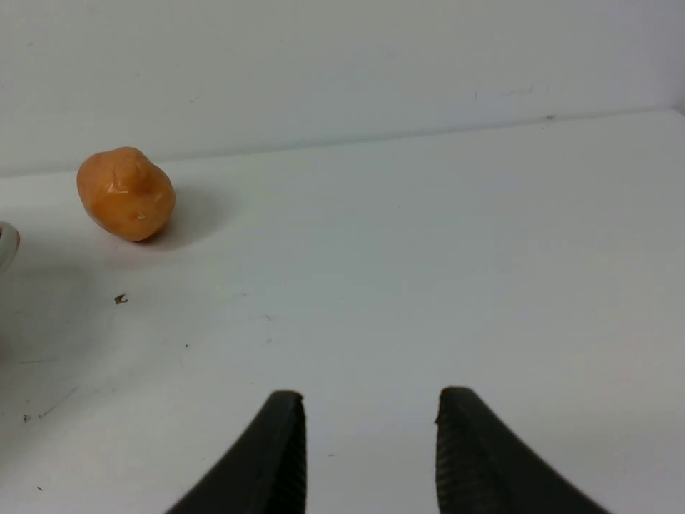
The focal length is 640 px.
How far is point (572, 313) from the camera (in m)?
0.347
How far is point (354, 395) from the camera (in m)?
0.314
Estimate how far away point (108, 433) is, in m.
0.308
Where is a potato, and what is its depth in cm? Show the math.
Position in the image: (125, 190)
Edge pixels: (90, 157), (161, 228)
Span in the image = sqrt((161 - 90)^2 + (228 - 157)^2) = 100 px
Actual span ≈ 6.2 cm
Depth = focal length * actual span / span in the image = 640 * 6.2 / 100 = 39.7 cm
